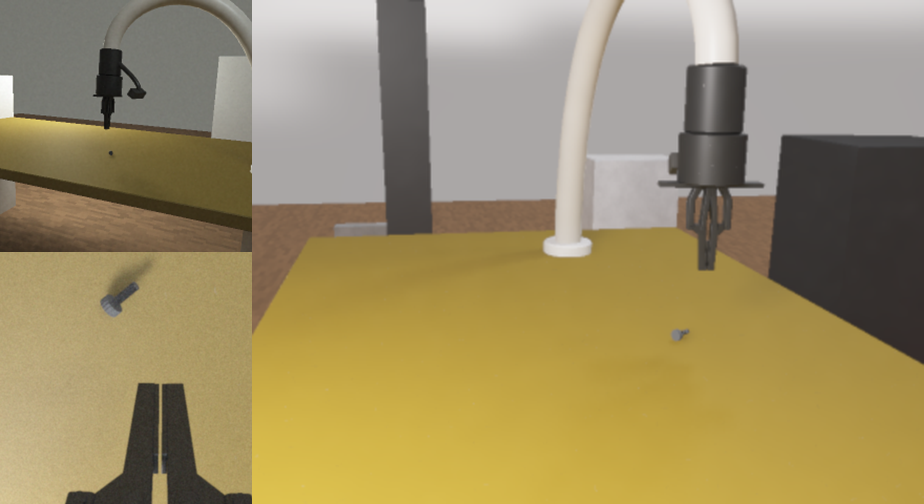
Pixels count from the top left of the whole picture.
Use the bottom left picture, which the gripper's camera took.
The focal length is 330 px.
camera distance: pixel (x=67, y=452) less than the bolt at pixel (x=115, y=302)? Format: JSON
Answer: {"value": false}
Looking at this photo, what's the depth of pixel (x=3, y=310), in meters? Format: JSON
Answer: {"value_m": 0.228}
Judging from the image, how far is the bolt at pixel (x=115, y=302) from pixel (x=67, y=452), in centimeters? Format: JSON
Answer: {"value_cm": 16.8}
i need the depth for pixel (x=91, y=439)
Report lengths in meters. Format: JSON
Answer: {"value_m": 0.306}
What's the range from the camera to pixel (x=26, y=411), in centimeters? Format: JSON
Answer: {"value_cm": 28.9}
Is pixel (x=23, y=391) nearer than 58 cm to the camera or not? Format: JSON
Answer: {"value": true}
